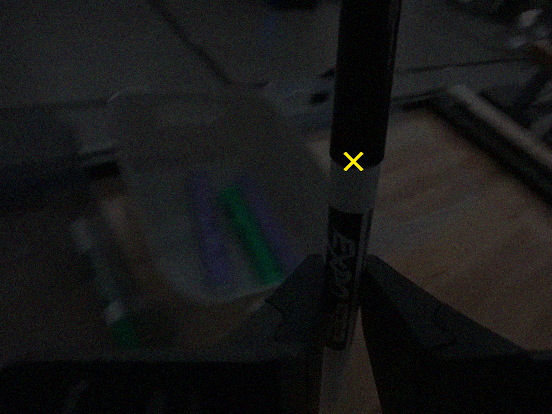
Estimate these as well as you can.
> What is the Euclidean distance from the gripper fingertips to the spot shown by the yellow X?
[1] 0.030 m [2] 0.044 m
[2] 0.044 m
